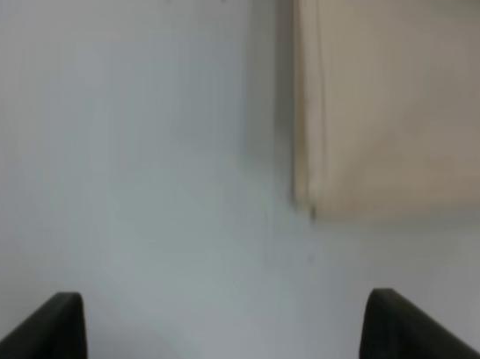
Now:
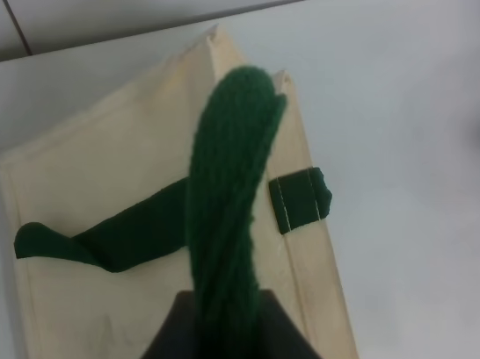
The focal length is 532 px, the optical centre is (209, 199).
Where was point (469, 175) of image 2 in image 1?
out of view
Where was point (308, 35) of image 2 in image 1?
out of view
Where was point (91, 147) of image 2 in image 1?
out of view
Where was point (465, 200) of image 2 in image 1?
out of view
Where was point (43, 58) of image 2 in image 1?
out of view
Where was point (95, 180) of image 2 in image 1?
out of view
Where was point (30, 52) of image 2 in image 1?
out of view
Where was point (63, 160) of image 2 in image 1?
out of view
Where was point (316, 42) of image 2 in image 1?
out of view
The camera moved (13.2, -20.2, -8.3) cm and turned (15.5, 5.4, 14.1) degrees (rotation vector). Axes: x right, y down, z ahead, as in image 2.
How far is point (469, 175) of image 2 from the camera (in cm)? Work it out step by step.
Same point in image 1: out of view, so can't triangulate
Estimated depth ≈ 46.8 cm
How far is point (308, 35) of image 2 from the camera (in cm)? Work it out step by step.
Same point in image 1: out of view, so can't triangulate
Estimated depth ≈ 47.5 cm
